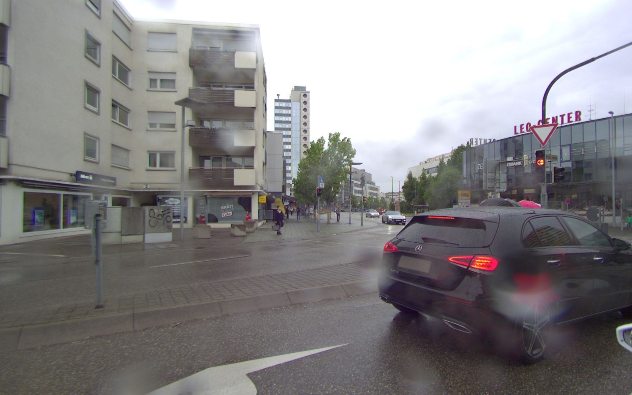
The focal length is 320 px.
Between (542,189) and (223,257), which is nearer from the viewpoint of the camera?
(223,257)

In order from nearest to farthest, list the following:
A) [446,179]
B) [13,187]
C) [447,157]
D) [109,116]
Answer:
1. [13,187]
2. [109,116]
3. [446,179]
4. [447,157]

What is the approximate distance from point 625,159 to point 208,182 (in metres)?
43.6

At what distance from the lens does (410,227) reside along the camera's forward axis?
142 inches

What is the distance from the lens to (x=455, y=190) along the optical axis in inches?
2418

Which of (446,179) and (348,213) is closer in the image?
(348,213)

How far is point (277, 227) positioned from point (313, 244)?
279 inches

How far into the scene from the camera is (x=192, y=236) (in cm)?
1458

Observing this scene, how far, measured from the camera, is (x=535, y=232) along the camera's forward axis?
3386 mm

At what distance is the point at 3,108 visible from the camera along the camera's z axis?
1305 centimetres

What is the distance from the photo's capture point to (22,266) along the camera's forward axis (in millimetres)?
13423

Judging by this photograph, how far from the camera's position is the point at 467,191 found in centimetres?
6188

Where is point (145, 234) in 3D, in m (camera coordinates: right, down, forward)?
(-7.26, 1.42, 13.66)

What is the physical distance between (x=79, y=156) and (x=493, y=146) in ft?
65.9

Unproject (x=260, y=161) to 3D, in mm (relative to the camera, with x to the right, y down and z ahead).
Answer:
(-4942, -3145, 27586)

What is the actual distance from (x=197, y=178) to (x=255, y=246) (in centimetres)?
626

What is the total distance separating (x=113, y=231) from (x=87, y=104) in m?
9.44

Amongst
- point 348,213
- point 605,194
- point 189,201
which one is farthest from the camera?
point 605,194

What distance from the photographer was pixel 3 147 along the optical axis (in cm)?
1294

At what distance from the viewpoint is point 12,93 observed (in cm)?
1320

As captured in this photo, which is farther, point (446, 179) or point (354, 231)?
point (446, 179)

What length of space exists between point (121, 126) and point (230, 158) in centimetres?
964

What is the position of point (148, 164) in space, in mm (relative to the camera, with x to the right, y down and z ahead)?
(-12137, -2439, 23196)
